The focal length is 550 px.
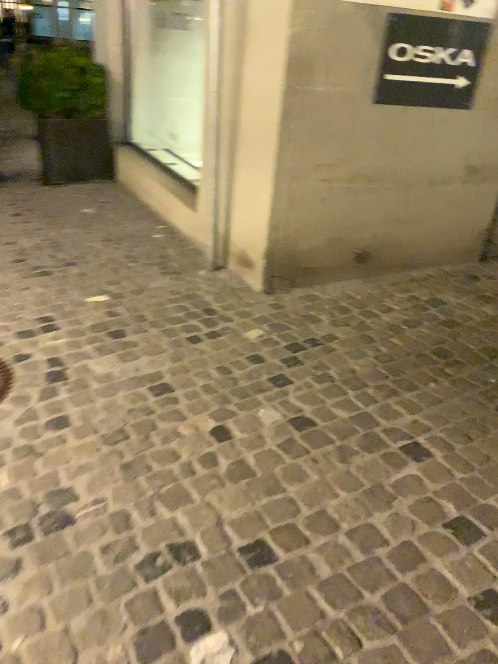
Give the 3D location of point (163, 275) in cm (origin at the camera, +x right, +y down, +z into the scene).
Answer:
(-52, -30, 334)

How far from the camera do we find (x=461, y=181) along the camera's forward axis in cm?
313

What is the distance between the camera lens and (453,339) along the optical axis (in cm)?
258

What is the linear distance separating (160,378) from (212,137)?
1.71 m

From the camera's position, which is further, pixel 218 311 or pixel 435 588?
pixel 218 311

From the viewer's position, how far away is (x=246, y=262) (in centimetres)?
318

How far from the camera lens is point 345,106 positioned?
274 cm

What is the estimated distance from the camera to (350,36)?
8.50 feet

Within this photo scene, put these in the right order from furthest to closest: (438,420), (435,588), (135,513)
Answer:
(438,420) → (135,513) → (435,588)

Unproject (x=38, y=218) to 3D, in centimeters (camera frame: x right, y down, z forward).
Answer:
(-168, -86, 441)

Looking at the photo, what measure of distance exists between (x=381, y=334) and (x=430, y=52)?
4.69 feet

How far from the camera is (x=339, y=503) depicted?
164 cm

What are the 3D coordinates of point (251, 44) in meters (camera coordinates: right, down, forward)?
(0.02, -1.42, 2.77)

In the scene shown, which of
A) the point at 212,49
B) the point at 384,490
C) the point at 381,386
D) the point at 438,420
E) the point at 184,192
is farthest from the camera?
the point at 184,192

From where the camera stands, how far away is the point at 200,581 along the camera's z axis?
139 cm

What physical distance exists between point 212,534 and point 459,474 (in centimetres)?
83

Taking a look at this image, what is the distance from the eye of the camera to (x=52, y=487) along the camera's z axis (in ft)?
5.51

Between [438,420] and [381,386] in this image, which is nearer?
[438,420]

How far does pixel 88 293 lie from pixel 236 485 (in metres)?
1.75

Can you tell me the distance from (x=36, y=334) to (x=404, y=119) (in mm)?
2152

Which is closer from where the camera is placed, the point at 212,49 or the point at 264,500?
the point at 264,500

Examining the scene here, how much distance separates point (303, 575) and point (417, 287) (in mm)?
2080

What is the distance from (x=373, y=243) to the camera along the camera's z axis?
10.4ft
